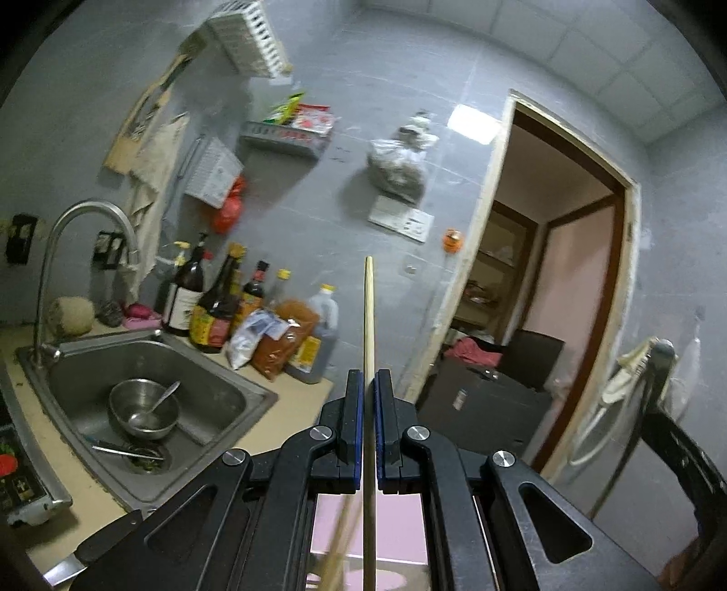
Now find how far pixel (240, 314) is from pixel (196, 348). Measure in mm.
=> 156 millimeters
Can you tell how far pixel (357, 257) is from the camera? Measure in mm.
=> 774 millimeters
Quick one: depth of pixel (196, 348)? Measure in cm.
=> 58.1 centimeters
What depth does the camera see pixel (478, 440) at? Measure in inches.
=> 45.8 inches
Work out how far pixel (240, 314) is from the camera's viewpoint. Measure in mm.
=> 693 millimeters
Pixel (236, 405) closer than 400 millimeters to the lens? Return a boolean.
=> false
